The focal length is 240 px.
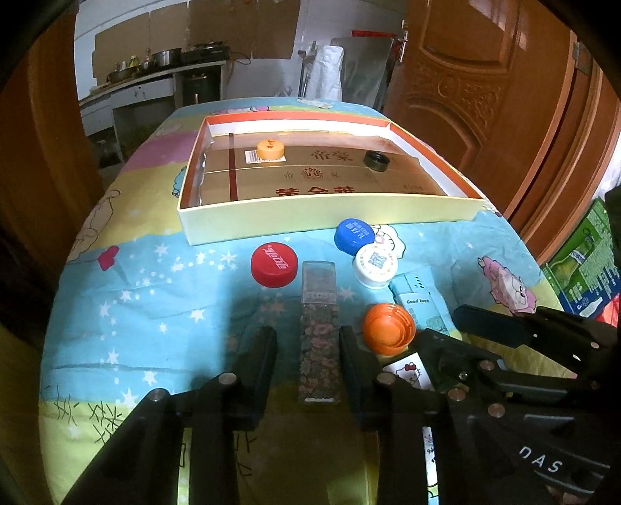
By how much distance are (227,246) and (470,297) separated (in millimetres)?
193

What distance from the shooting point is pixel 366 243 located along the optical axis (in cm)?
16.7

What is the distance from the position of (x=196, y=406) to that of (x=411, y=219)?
213mm

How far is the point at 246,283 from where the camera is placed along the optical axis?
0.146 meters

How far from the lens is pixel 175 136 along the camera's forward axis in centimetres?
29.0

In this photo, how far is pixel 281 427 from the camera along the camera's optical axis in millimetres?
97

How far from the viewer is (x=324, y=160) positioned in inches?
9.60

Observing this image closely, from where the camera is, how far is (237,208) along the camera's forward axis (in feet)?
0.474

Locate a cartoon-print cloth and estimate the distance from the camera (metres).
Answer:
[155,303], 0.125 metres

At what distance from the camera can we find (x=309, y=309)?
0.393 feet

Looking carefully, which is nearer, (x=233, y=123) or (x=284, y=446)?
(x=284, y=446)

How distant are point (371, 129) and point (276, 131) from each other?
0.160 metres

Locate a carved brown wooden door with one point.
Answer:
(477, 97)

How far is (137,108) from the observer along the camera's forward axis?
1.128 metres

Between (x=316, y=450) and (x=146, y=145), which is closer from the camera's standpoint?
(x=316, y=450)

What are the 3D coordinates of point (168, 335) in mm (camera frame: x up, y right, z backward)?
(-36, -79, -116)

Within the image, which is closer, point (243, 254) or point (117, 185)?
point (243, 254)

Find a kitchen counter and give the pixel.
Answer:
(155,76)

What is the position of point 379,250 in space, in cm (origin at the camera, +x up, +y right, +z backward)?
(1.4, 4.8, -15.7)

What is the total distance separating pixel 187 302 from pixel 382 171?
0.244 meters
